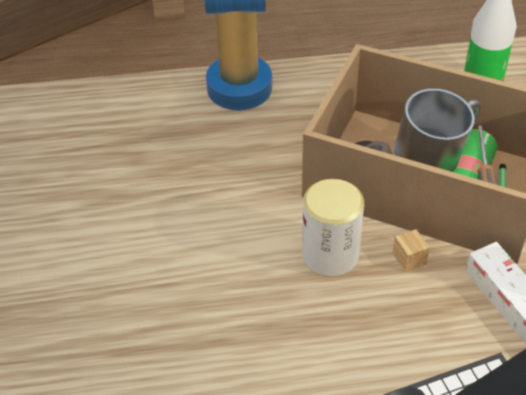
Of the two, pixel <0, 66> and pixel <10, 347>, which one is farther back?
pixel <0, 66>
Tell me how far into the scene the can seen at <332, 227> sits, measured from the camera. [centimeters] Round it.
109
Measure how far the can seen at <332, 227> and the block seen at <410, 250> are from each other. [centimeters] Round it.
12
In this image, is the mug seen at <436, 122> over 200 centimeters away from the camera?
No.
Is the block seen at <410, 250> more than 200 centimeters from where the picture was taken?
No.
